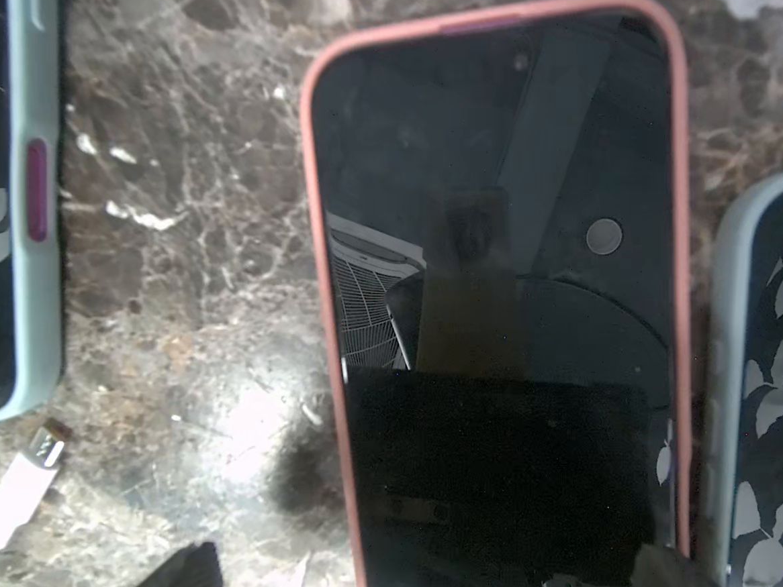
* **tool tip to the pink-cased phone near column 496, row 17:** 10.4 cm
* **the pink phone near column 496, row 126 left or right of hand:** right
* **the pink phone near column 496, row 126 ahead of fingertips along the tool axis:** 3.3 cm
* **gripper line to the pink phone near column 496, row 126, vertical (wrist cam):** 7.7 cm up
